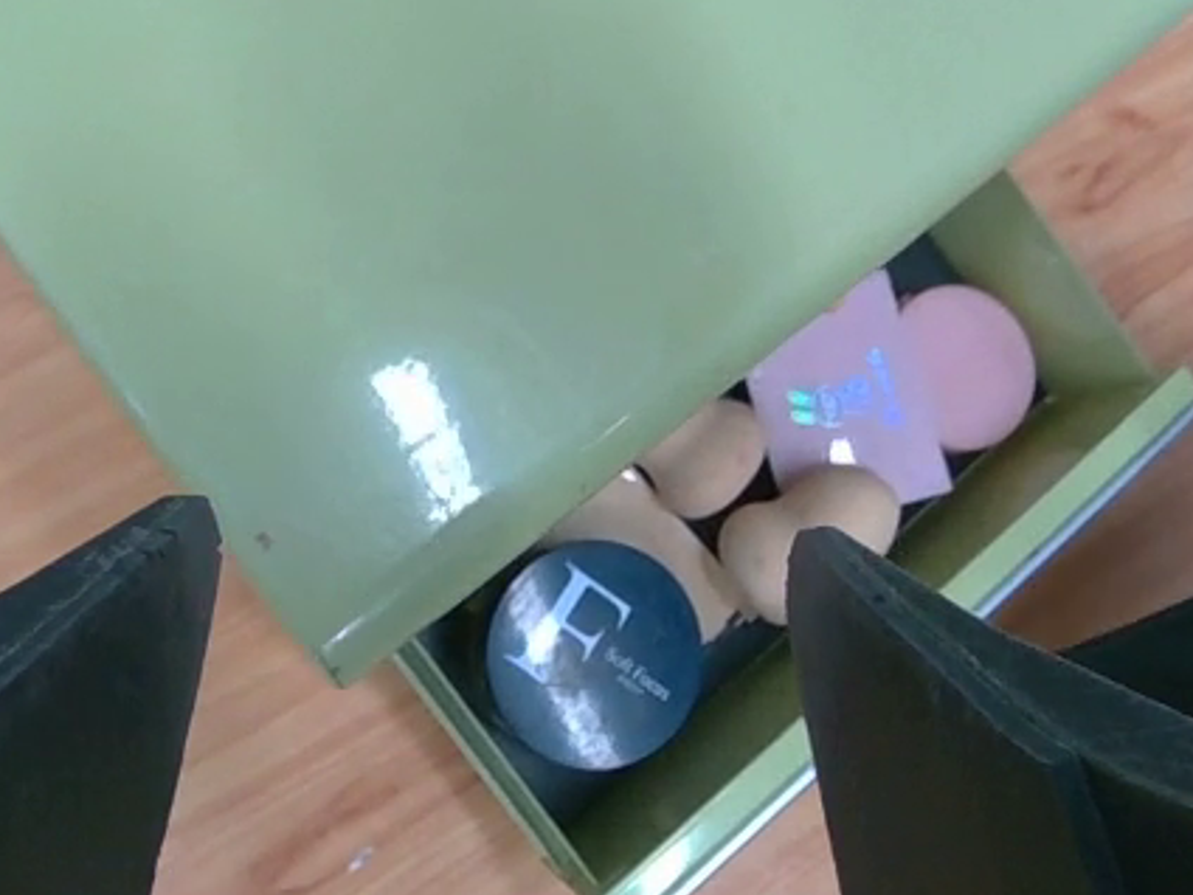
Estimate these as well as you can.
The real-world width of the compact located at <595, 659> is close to 6 centimeters.
